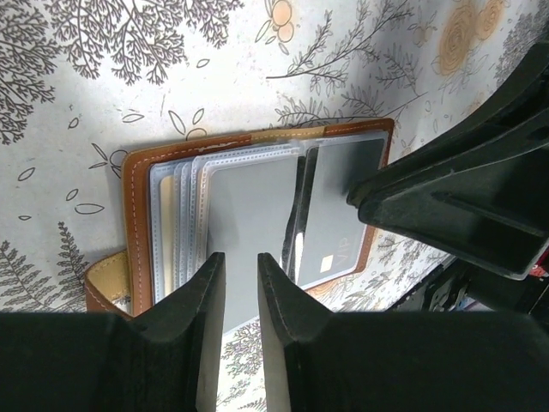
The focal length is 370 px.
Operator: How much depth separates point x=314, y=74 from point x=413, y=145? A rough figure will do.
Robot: around 9 cm
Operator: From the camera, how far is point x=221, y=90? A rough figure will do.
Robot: around 14 cm
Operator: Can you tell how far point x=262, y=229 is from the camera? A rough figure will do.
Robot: around 18 cm
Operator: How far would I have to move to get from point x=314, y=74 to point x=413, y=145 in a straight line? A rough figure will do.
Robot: around 12 cm
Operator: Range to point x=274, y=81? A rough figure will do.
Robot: around 16 cm
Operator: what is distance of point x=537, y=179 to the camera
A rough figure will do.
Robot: around 17 cm
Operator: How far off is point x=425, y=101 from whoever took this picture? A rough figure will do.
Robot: around 25 cm
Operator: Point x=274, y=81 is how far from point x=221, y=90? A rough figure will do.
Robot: around 3 cm
